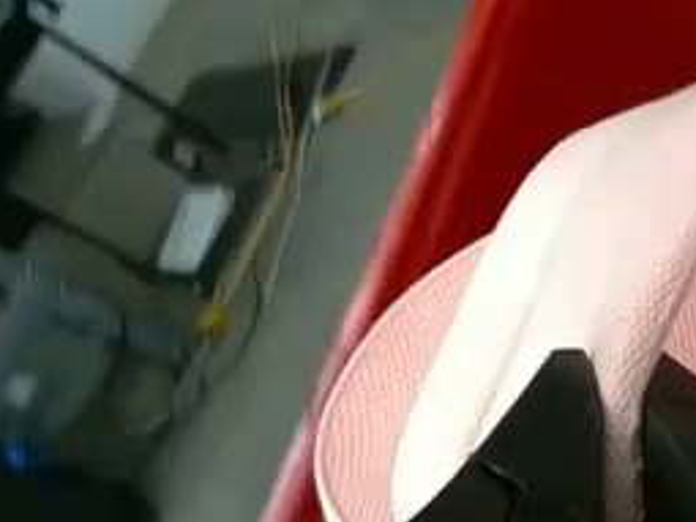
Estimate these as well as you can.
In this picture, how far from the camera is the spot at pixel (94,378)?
The spot at pixel (94,378) sits about 3210 mm away.

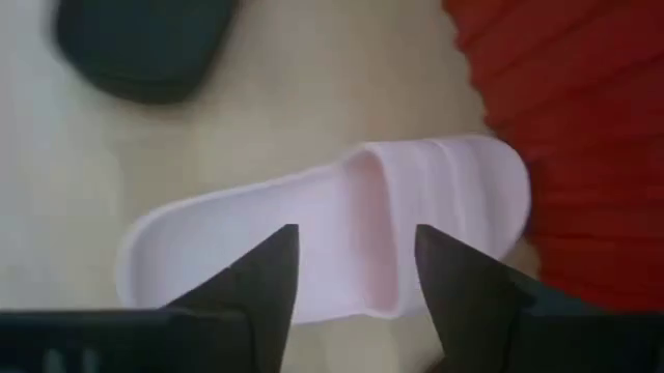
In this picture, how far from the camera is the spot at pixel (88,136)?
The spot at pixel (88,136) sits about 196 mm away.

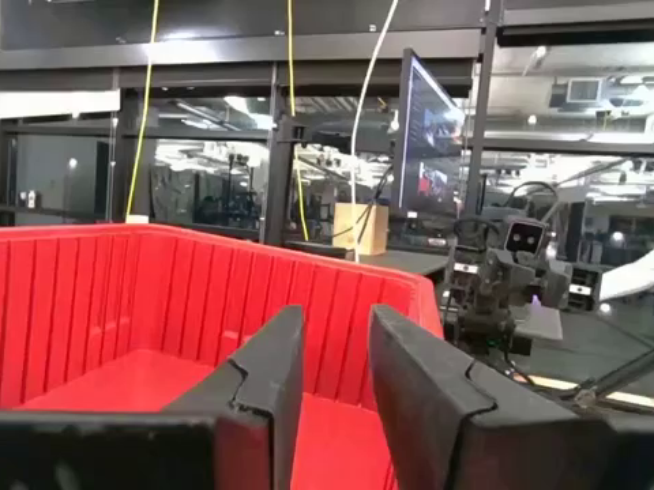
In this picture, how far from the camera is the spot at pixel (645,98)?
The spot at pixel (645,98) sits about 3443 mm away.

